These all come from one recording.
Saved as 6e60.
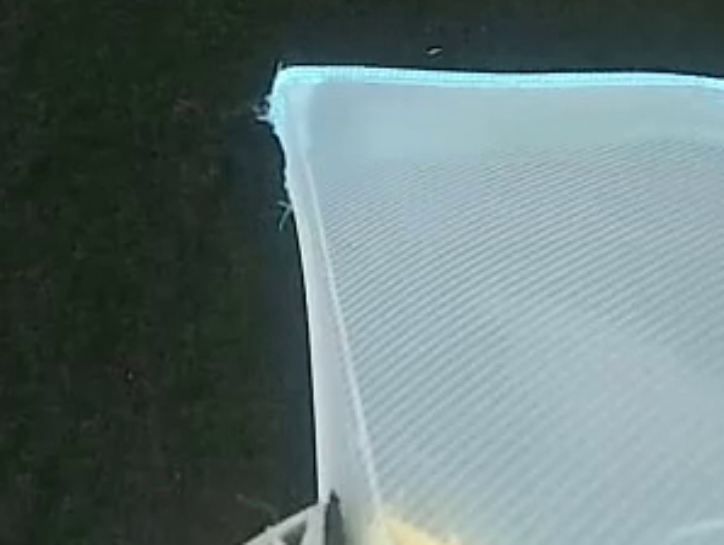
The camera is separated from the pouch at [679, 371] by 0.228 metres.
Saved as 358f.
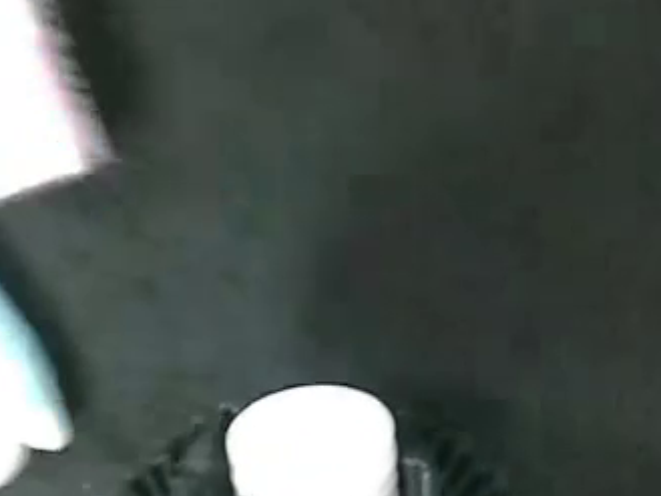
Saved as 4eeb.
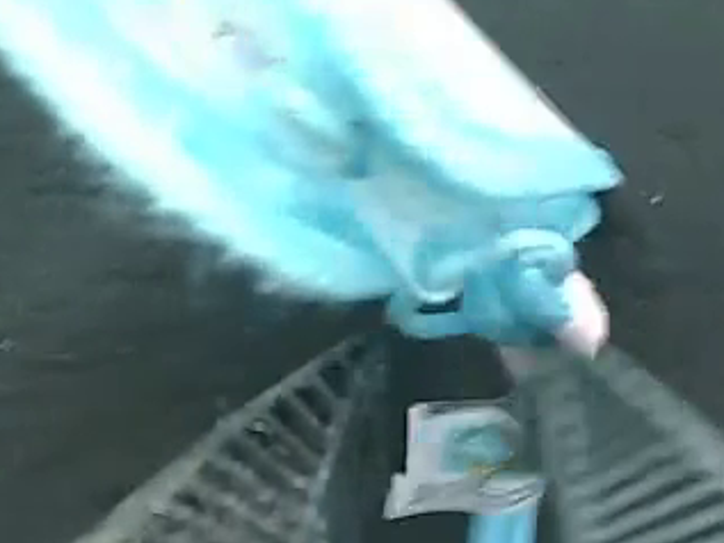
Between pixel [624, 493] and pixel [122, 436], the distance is 0.139 metres.
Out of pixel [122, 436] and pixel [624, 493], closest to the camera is pixel [624, 493].
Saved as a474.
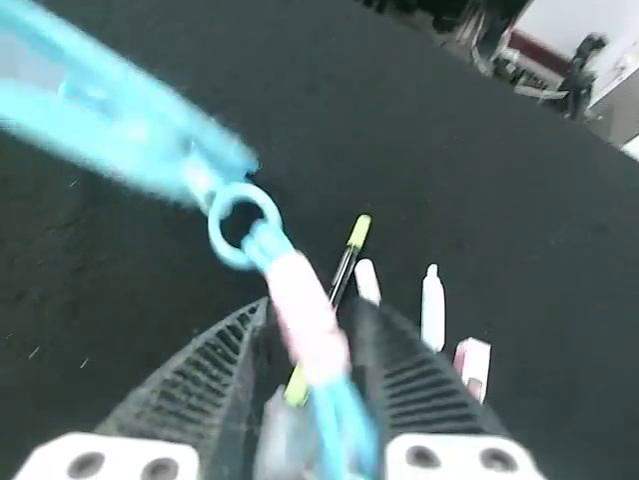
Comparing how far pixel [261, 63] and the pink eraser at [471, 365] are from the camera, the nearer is the pink eraser at [471, 365].
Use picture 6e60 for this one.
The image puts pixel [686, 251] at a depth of 0.251 metres.
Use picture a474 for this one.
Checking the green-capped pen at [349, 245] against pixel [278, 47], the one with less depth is the green-capped pen at [349, 245].
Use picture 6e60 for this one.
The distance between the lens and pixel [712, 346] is 0.233 metres.
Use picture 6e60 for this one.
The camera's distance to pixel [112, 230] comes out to 0.281 metres.
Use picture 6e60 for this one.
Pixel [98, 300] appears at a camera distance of 0.272 metres.
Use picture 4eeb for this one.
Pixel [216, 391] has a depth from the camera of 0.226 metres.
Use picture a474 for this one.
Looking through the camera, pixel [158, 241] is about 0.293 metres away.
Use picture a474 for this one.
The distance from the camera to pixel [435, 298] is 0.312 metres.
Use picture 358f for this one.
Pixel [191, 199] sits 0.133 metres from the camera.
